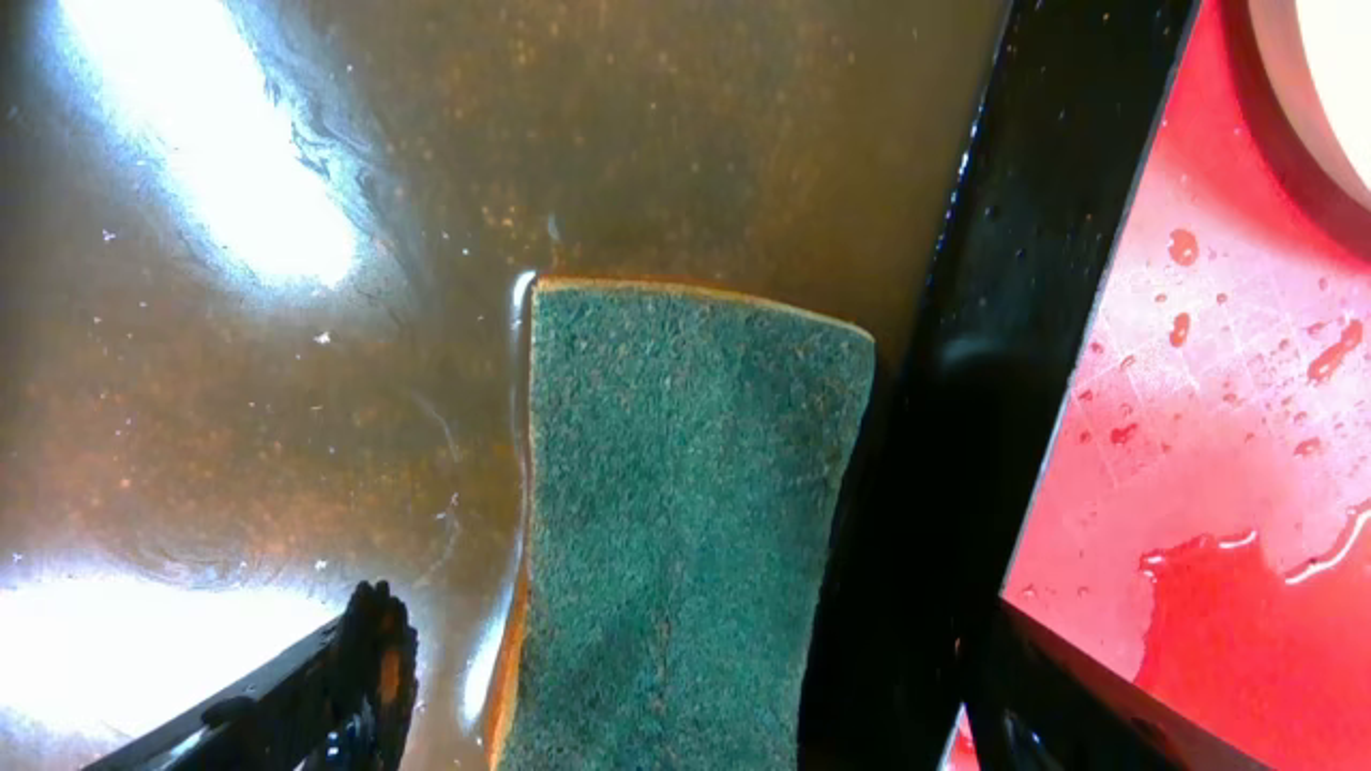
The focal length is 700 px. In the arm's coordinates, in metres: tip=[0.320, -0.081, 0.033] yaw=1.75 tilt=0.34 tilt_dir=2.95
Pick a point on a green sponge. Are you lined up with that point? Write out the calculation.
Green sponge: pixel (686, 515)
Spot straight below the gripper: (672, 596)
Offset right in the image ~ 0.001 m
Offset up in the image ~ 0.013 m
Image right, in the arm's axes = (cos(yaw), sin(yaw)) = (cos(1.75), sin(1.75)) = (-0.178, 0.984)
Image up, in the arm's axes = (-sin(yaw), cos(yaw)) = (-0.984, -0.178)
Move = offset right * image right + offset up * image up = 0.001 * (-0.178, 0.984) + 0.013 * (-0.984, -0.178) = (-0.013, -0.001) m
Goal = tip + move = (0.320, -0.081) + (-0.013, -0.001) = (0.307, -0.082) m
Distance to move = sqrt((-0.013)**2 + (-0.001)**2) = 0.013 m
Lined up (within 0.02 m)? 0.013 < 0.02, so yes
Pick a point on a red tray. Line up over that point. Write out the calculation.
Red tray: pixel (1264, 431)
Spot straight below the gripper: (672, 596)
Offset right in the image ~ 0.135 m
Offset up in the image ~ 0.017 m
Image right, in the arm's axes = (cos(yaw), sin(yaw)) = (cos(1.75), sin(1.75)) = (-0.178, 0.984)
Image up, in the arm's axes = (-sin(yaw), cos(yaw)) = (-0.984, -0.178)
Move = offset right * image right + offset up * image up = 0.135 * (-0.178, 0.984) + 0.017 * (-0.984, -0.178) = (-0.041, 0.130) m
Goal = tip + move = (0.320, -0.081) + (-0.041, 0.130) = (0.279, 0.049) m
Distance to move = sqrt((-0.041)**2 + 0.130**2) = 0.136 m
Lined up already (within 0.02 m)? 0.136 >= 0.02, so no
